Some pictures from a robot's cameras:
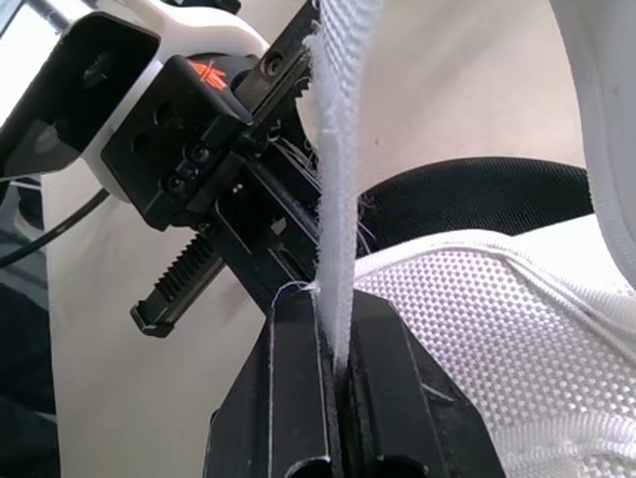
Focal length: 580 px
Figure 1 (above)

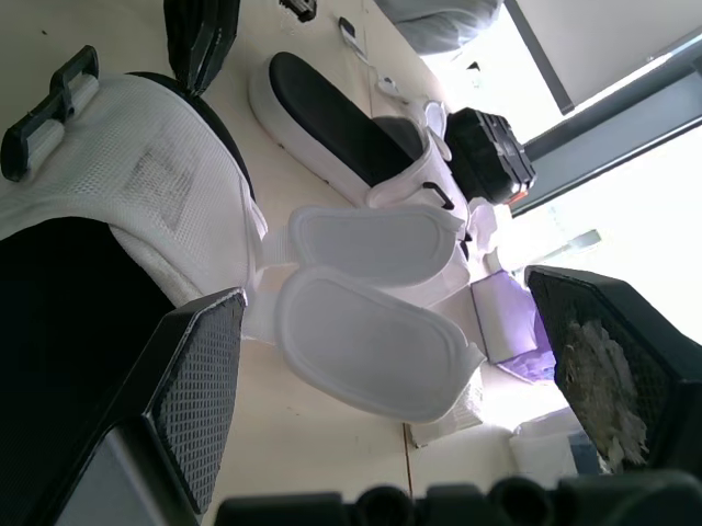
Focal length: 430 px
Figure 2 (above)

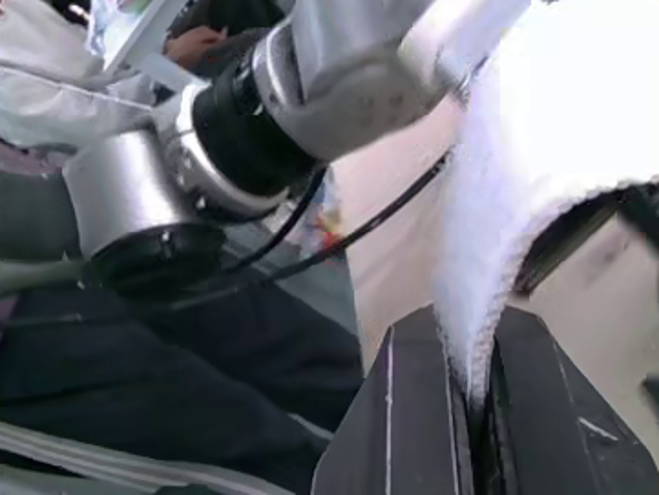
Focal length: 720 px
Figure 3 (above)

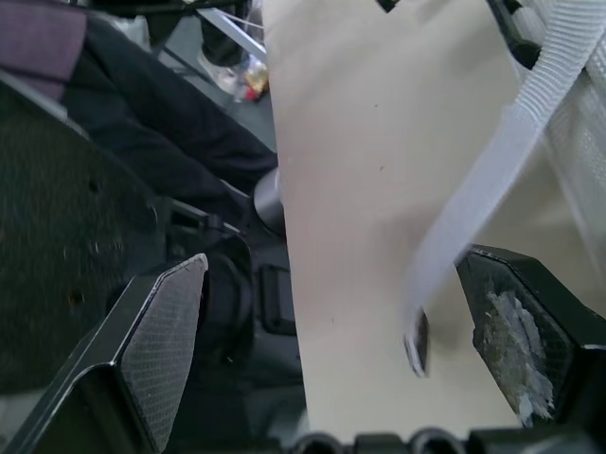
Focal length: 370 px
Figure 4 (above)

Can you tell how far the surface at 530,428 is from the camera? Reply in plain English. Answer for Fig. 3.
Measured from the camera, the surface at 530,428 is 2.6 in away.
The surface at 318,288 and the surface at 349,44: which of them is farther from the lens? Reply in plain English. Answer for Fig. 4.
Given the surface at 318,288 and the surface at 349,44, the farther one from the lens is the surface at 349,44.
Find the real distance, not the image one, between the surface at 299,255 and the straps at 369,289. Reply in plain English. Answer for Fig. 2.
The distance of the surface at 299,255 from the straps at 369,289 is about 1.3 in.
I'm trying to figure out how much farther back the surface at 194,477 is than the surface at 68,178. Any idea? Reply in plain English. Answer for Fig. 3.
The depth gap between the surface at 68,178 and the farther surface at 194,477 is 19.2 in.
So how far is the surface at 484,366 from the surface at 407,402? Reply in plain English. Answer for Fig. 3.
The straight-line distance between the surface at 484,366 and the surface at 407,402 is 0.4 in.
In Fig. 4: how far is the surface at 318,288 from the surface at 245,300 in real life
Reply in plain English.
The distance of the surface at 245,300 from the surface at 318,288 is about 6.7 in.
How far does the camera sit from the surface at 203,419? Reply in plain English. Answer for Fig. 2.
The camera sees the surface at 203,419 at a depth of 2.9 in.
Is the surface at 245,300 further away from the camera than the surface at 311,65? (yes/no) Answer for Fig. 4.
yes
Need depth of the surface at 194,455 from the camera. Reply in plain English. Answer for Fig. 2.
Relative to the camera, the surface at 194,455 sits at a depth of 2.7 in.
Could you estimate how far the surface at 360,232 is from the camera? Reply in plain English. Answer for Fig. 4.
The distance between the lens and the surface at 360,232 is 6.8 in.
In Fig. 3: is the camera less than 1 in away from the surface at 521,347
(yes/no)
no
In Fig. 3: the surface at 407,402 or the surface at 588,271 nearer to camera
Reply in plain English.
Between the surface at 407,402 and the surface at 588,271, the one that comes first in depth is the surface at 407,402.
